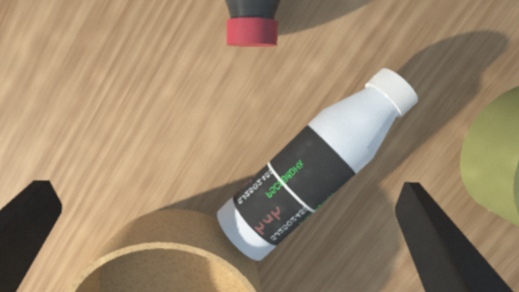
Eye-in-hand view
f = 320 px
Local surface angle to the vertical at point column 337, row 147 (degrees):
73 deg
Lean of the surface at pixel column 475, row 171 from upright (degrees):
0 deg
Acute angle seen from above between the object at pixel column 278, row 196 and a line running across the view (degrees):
45 deg
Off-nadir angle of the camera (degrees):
14 deg
